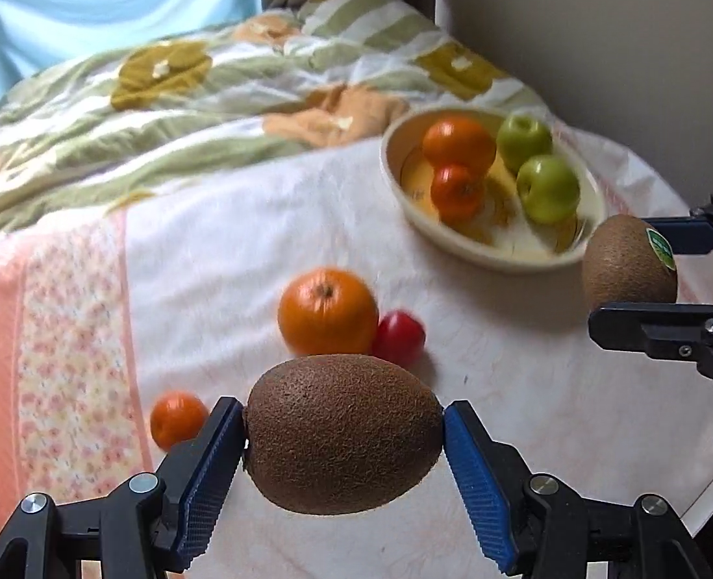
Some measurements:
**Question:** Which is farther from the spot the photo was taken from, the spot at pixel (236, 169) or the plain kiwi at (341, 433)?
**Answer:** The spot at pixel (236, 169) is further.

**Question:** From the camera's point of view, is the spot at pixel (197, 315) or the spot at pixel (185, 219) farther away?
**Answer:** The farther one is the spot at pixel (185, 219).

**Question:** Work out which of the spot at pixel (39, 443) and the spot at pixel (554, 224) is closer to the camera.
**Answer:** the spot at pixel (39, 443)

